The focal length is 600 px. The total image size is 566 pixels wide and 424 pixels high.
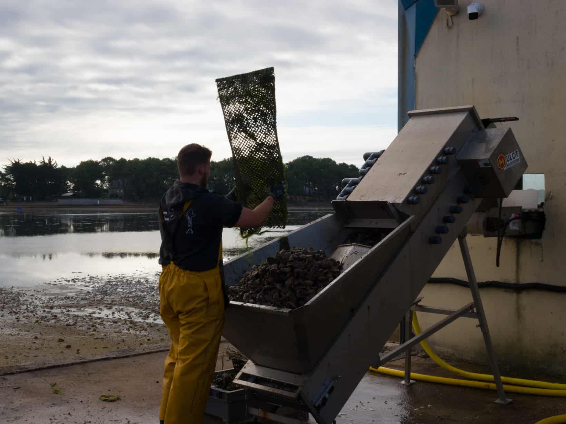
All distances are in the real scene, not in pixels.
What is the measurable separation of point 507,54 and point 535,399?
340cm

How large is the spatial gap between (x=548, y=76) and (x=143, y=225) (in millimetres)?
27141

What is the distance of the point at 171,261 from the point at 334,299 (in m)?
1.10

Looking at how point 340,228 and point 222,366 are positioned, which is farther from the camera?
point 222,366

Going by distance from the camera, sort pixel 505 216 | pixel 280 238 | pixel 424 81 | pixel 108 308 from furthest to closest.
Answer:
pixel 108 308
pixel 424 81
pixel 505 216
pixel 280 238

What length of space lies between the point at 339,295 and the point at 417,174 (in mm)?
1305

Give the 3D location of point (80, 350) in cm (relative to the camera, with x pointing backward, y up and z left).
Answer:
(-730, -168, 246)

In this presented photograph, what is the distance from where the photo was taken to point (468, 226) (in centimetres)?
566

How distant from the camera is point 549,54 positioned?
5875 millimetres

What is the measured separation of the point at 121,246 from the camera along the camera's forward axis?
20.0 meters

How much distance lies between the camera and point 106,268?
1496 centimetres

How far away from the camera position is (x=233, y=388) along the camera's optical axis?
15.5ft

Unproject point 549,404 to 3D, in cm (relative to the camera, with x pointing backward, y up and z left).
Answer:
(-516, -165, -229)

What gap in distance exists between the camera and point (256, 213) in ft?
12.9

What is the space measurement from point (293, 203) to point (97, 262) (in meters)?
55.6

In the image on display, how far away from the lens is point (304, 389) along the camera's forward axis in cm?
353

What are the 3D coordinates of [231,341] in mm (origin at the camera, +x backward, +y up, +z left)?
(-4020, -863, 347)

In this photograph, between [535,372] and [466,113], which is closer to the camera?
[466,113]

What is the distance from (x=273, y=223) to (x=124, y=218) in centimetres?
3842

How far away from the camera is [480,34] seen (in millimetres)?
6406

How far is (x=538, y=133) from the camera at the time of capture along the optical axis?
236 inches

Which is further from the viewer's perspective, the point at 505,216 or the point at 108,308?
the point at 108,308

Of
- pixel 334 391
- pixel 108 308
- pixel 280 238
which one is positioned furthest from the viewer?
pixel 108 308
